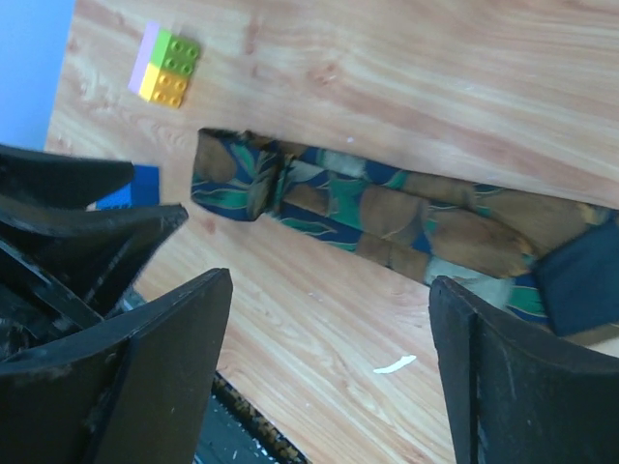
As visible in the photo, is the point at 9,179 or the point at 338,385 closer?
the point at 9,179

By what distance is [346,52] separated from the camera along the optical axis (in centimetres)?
30.1

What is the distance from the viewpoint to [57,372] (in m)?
0.065

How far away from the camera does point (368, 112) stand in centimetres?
29.0

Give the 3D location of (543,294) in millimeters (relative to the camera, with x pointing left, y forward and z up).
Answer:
(-130, 219, -35)

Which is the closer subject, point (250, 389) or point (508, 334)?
point (508, 334)

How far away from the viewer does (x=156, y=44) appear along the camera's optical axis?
38.3 centimetres

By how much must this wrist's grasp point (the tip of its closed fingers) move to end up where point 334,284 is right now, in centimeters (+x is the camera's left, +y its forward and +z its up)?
(-1.2, 16.0, -2.2)

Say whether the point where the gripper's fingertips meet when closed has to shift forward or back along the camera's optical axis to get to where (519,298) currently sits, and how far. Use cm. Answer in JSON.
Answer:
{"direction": "forward", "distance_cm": 7.5}

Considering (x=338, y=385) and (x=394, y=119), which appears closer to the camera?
(x=394, y=119)

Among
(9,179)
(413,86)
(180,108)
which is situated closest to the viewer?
(9,179)

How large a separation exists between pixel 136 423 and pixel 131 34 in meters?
0.482

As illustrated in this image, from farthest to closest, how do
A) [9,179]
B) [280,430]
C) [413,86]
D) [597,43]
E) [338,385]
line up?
[280,430] → [338,385] → [413,86] → [9,179] → [597,43]

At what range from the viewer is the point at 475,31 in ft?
0.805

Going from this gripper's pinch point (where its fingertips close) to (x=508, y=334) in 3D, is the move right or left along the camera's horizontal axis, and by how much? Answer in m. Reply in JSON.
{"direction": "right", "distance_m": 0.035}

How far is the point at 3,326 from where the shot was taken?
0.696 ft

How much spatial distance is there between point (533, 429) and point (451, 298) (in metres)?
0.053

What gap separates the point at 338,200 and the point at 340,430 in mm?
170

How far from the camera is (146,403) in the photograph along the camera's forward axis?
3.59 inches

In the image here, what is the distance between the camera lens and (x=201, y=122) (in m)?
0.396

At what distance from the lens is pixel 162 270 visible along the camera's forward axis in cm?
43.4

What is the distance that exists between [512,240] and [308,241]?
152mm

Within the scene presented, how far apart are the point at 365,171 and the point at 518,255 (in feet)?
0.372

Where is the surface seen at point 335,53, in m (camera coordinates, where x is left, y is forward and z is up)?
(-0.020, 0.306, 0.133)

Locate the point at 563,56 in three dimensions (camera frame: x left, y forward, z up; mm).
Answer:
(-141, 217, 97)

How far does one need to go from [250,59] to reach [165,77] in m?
0.086

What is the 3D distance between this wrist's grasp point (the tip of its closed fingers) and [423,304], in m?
0.139
